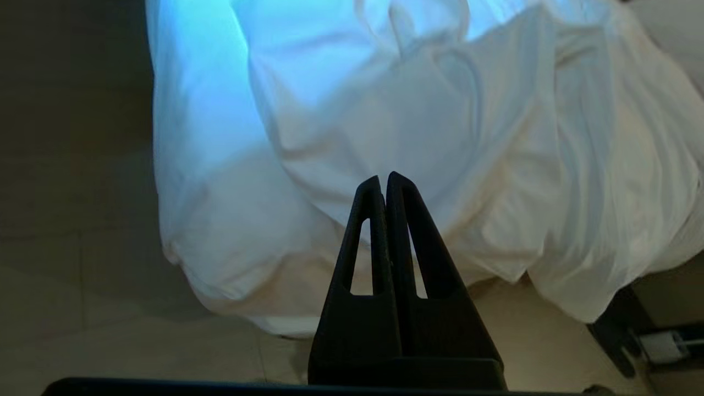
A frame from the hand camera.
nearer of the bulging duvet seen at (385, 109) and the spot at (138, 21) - the bulging duvet seen at (385, 109)
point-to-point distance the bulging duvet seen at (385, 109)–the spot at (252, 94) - 0.138 m
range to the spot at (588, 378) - 1.282 m
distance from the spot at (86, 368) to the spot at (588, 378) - 1.513 m
